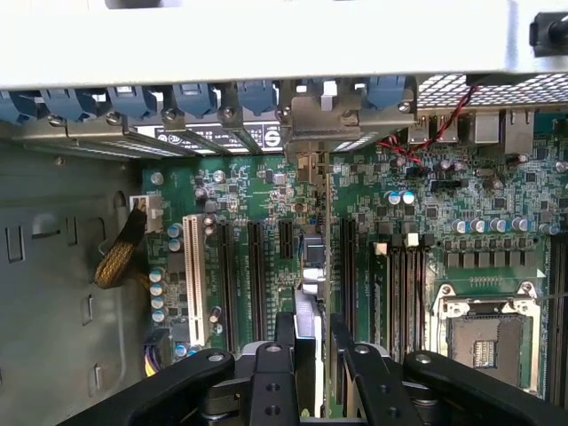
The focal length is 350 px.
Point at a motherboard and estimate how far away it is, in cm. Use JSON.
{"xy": [429, 252], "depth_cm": 22.5}
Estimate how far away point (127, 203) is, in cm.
22.7
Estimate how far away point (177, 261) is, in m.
0.232
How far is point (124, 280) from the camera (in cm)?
21.8
